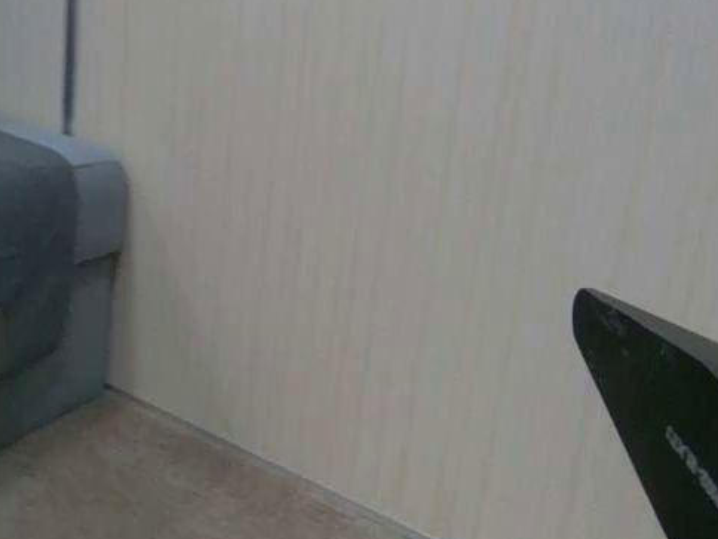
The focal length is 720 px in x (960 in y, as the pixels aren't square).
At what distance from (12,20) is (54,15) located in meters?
0.079

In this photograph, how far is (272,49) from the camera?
823mm

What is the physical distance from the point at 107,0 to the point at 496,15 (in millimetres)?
477

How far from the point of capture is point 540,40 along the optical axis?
0.721 metres

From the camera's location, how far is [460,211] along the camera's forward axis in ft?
2.612

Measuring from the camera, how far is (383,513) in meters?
0.917

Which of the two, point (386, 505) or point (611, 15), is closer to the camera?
point (611, 15)

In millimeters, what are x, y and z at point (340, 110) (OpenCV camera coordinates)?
(-23, -130, 813)

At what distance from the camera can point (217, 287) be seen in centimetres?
94.0

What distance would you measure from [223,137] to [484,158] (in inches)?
12.26

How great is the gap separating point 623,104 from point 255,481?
51.6cm

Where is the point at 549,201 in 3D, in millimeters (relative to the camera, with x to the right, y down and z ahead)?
(183, -49, 760)

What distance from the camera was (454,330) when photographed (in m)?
0.835

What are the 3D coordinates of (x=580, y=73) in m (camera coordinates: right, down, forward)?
(0.199, -0.134, 0.718)

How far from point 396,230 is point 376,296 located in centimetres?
6.7

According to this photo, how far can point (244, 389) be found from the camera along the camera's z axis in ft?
3.137

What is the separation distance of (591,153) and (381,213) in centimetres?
21.6

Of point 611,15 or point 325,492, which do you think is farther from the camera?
point 325,492

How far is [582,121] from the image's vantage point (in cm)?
72.8

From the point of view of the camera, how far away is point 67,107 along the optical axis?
37.78 inches
